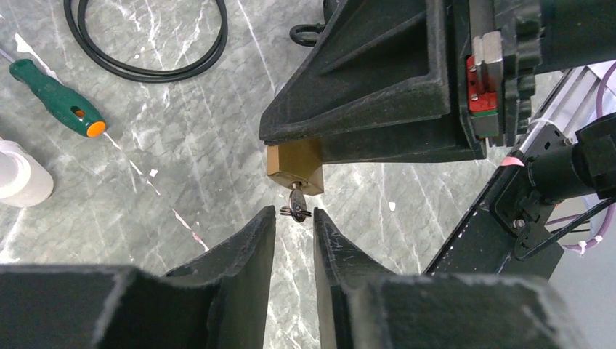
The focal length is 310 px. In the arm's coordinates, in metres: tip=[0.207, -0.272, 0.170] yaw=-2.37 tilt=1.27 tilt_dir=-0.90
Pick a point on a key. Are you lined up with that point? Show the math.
Key: at (296, 207)
Going straight down, the gripper lands at: (294, 213)
Gap right in the image ≈ -0.001 m
Gap up in the image ≈ 0.000 m
Image right, in the arm's axes = (cos(yaw), sin(yaw)) = (cos(-2.37), sin(-2.37)) = (-0.717, -0.697)
Image up, in the arm's axes = (-sin(yaw), cos(yaw)) = (0.697, -0.717)
Move = gap right * image right + gap up * image up = -0.001 * (-0.717, -0.697) + 0.000 * (0.697, -0.717) = (0.001, 0.001) m
Goal = tip + move = (0.207, -0.272) + (0.001, 0.001) = (0.208, -0.271) m
Distance to move = sqrt(0.001^2 + 0.001^2) = 0.001 m
Lined up (within 0.02 m)? 0.001 < 0.02, so yes
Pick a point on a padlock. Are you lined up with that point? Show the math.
Padlock: at (294, 167)
Going straight down, the gripper lands at: (294, 213)
Gap right in the image ≈ -0.005 m
Gap up in the image ≈ 0.016 m
Image right, in the arm's axes = (cos(yaw), sin(yaw)) = (cos(-2.37), sin(-2.37)) = (-0.717, -0.697)
Image up, in the arm's axes = (-sin(yaw), cos(yaw)) = (0.697, -0.717)
Move = gap right * image right + gap up * image up = -0.005 * (-0.717, -0.697) + 0.016 * (0.697, -0.717) = (0.015, -0.008) m
Goal = tip + move = (0.207, -0.272) + (0.015, -0.008) = (0.222, -0.280) m
Distance to move = sqrt(0.015^2 + (-0.008)^2) = 0.017 m
Lined up (within 0.02 m)? 0.017 < 0.02, so yes
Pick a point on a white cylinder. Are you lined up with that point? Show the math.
White cylinder: at (18, 174)
Going straight down, the gripper lands at: (294, 213)
Gap right in the image ≈ -0.164 m
Gap up in the image ≈ 0.035 m
Image right, in the arm's axes = (cos(yaw), sin(yaw)) = (cos(-2.37), sin(-2.37)) = (-0.717, -0.697)
Image up, in the arm's axes = (-sin(yaw), cos(yaw)) = (0.697, -0.717)
Move = gap right * image right + gap up * image up = -0.164 * (-0.717, -0.697) + 0.035 * (0.697, -0.717) = (0.142, 0.089) m
Goal = tip + move = (0.207, -0.272) + (0.142, 0.089) = (0.349, -0.183) m
Distance to move = sqrt(0.142^2 + 0.089^2) = 0.168 m
Lined up (within 0.02 m)? 0.168 >= 0.02, so no
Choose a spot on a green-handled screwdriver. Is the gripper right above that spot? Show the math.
Green-handled screwdriver: at (57, 97)
Going straight down, the gripper lands at: (294, 213)
Gap right in the image ≈ -0.168 m
Gap up in the image ≈ 0.109 m
Image right, in the arm's axes = (cos(yaw), sin(yaw)) = (cos(-2.37), sin(-2.37)) = (-0.717, -0.697)
Image up, in the arm's axes = (-sin(yaw), cos(yaw)) = (0.697, -0.717)
Move = gap right * image right + gap up * image up = -0.168 * (-0.717, -0.697) + 0.109 * (0.697, -0.717) = (0.196, 0.039) m
Goal = tip + move = (0.207, -0.272) + (0.196, 0.039) = (0.403, -0.233) m
Distance to move = sqrt(0.196^2 + 0.039^2) = 0.200 m
Lined up (within 0.02 m)? 0.200 >= 0.02, so no
